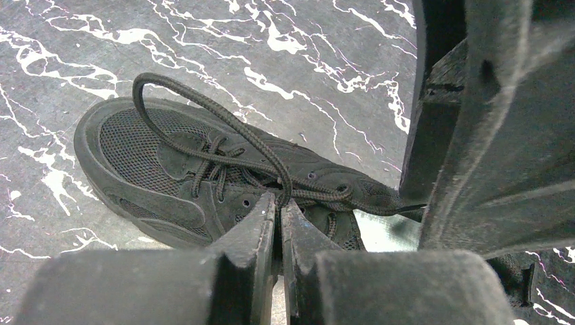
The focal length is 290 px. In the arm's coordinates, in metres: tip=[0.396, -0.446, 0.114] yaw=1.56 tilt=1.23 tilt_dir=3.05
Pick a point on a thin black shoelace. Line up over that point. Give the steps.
Thin black shoelace: at (316, 193)
Going straight down, the gripper lands at: (253, 226)
Offset right in the picture ~ 0.018 m
Offset up in the picture ~ 0.003 m
Picture right, in the arm's axes = (cos(yaw), sin(yaw)) = (cos(1.56), sin(1.56)) = (0.011, 1.000)
Picture up, in the arm's axes = (-sin(yaw), cos(yaw)) = (-1.000, 0.011)
Move = offset right * picture right + offset up * picture up = 0.018 * (0.011, 1.000) + 0.003 * (-1.000, 0.011) = (-0.003, 0.018) m
Target = tip + move = (0.396, -0.446) + (-0.003, 0.018) = (0.393, -0.428) m
Distance to move = sqrt((-0.003)**2 + 0.018**2) = 0.018 m
Already lined up (within 0.02 m)? 0.018 < 0.02, so yes
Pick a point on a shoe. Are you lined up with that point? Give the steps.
Shoe: at (180, 165)
Going straight down, the gripper lands at: (253, 226)
Offset right in the picture ~ -0.051 m
Offset up in the picture ~ 0.022 m
Picture right, in the arm's axes = (cos(yaw), sin(yaw)) = (cos(1.56), sin(1.56)) = (0.011, 1.000)
Picture up, in the arm's axes = (-sin(yaw), cos(yaw)) = (-1.000, 0.011)
Move = offset right * picture right + offset up * picture up = -0.051 * (0.011, 1.000) + 0.022 * (-1.000, 0.011) = (-0.023, -0.051) m
Target = tip + move = (0.396, -0.446) + (-0.023, -0.051) = (0.373, -0.497) m
Distance to move = sqrt((-0.023)**2 + (-0.051)**2) = 0.056 m
Lined up (within 0.02 m)? 0.056 >= 0.02, so no
